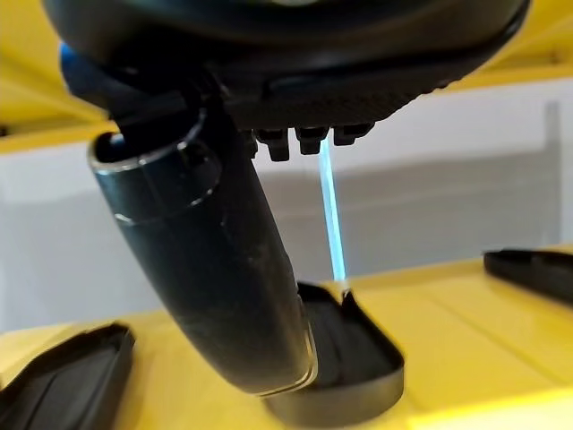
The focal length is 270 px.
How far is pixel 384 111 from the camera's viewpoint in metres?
0.063

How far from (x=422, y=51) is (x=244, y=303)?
0.207 ft

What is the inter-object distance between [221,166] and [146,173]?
14mm

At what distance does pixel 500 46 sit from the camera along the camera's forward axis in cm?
4.6

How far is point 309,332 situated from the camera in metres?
0.096

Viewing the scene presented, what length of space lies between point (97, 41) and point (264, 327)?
7.1cm

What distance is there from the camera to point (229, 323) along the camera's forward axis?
70 mm

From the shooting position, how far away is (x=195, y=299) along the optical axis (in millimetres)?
66

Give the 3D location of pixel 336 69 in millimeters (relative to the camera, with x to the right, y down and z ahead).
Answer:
(9, -27, 48)

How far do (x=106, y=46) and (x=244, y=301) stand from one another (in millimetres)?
59

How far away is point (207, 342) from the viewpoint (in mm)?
74

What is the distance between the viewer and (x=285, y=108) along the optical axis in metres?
0.062

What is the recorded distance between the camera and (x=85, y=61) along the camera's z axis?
0.160 feet

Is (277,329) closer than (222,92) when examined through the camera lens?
No

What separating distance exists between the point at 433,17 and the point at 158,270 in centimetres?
7.0

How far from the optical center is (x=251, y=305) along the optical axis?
2.75 inches

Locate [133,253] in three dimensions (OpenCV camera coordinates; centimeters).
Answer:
(-3.6, 0.7, 6.5)

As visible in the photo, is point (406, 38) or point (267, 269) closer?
point (406, 38)

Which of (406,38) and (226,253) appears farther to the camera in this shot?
(226,253)

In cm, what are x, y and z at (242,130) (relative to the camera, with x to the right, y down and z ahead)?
(-1.1, -2.4, 7.1)

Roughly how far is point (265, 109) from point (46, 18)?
0.688 feet
